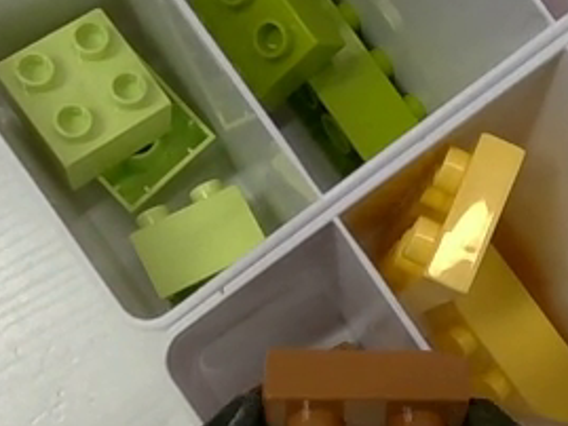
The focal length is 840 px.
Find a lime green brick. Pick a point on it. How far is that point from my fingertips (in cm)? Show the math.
Where the fingertips would meet: at (360, 416), depth ~ 14.9 cm
Lime green brick: at (93, 102), depth ~ 20.4 cm
Ahead = object depth - fingertip depth = 20.4 - 14.9 = 5.5 cm
Right of the fingertips ~ -6.5 cm
Down from the fingertips ~ -6.9 cm
Straight-line distance = sqrt(ahead**2 + right**2 + down**2) = sqrt(5.5**2 + (-6.5)**2 + (-6.9)**2) = 11.0 cm
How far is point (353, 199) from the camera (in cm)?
16.3
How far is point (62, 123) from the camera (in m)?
0.200
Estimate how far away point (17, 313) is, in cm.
24.3
